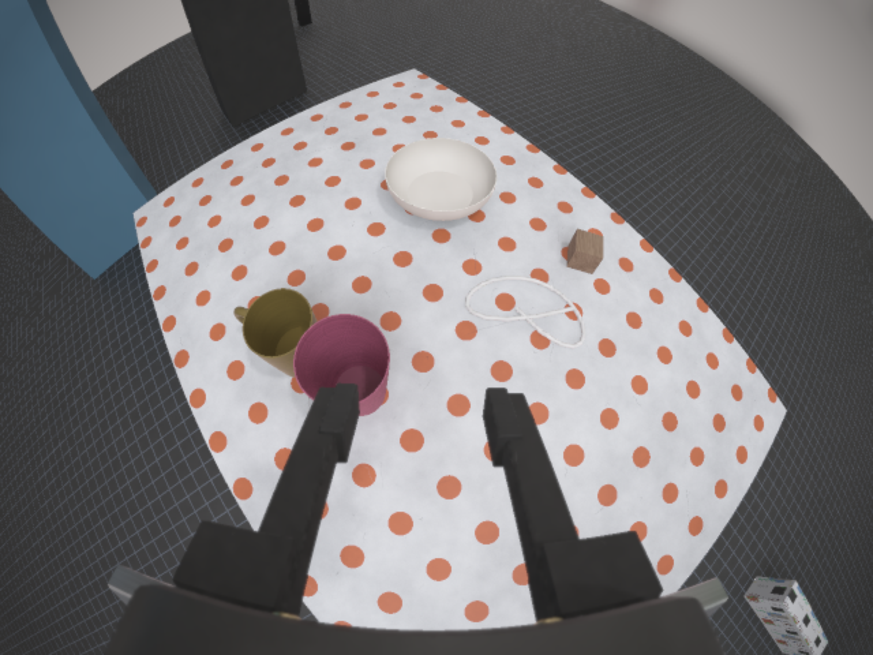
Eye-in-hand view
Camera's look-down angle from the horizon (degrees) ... 66
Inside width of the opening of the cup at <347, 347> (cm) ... 7.6
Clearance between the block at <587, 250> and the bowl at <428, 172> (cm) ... 11.4
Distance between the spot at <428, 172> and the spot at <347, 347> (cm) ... 29.9
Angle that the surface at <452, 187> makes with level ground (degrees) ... 0
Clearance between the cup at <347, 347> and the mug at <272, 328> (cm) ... 1.2
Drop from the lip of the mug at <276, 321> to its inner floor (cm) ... 7.4
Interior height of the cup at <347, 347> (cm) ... 9.3
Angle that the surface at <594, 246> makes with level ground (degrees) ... 0
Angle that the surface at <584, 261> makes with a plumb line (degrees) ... 1
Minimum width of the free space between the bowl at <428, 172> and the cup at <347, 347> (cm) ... 18.2
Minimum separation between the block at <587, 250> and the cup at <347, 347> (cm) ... 25.7
